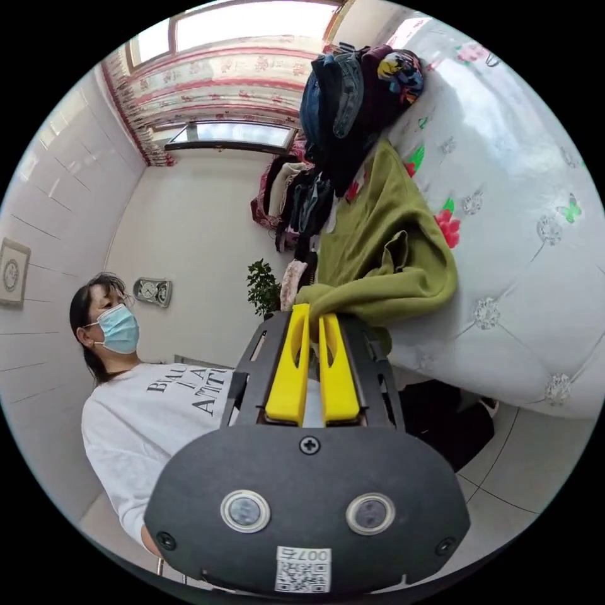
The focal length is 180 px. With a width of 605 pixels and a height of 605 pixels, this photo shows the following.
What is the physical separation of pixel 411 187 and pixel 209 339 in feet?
7.306

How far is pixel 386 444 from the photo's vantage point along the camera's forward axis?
4.3cm

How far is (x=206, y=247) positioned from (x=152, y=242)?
86.0 centimetres

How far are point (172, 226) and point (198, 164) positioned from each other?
1064mm

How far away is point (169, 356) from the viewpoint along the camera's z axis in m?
1.870

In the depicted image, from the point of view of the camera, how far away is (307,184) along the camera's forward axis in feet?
3.015

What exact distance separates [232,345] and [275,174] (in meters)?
1.788

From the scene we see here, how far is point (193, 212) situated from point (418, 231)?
254.5 centimetres

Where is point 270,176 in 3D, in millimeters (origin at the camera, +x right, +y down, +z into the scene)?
(-193, -855, 948)

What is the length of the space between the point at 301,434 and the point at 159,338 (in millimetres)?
2577

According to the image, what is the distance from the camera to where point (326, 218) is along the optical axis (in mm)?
1086

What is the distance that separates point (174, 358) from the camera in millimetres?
1877

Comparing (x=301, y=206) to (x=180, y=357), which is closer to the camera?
(x=301, y=206)

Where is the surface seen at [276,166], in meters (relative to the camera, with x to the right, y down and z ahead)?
(-0.152, -0.890, 0.897)

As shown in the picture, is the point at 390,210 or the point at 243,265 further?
the point at 243,265

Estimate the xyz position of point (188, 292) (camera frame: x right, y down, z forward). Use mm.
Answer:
(-1368, -200, 1904)

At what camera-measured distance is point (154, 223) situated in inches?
69.70

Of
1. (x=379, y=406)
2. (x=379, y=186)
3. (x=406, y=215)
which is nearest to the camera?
(x=379, y=406)

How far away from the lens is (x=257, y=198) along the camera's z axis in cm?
177.3

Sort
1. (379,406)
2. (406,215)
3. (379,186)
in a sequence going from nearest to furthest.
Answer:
(379,406) < (406,215) < (379,186)

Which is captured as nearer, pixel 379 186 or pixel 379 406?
pixel 379 406

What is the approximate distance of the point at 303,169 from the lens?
0.949m

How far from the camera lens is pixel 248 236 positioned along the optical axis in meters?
1.997
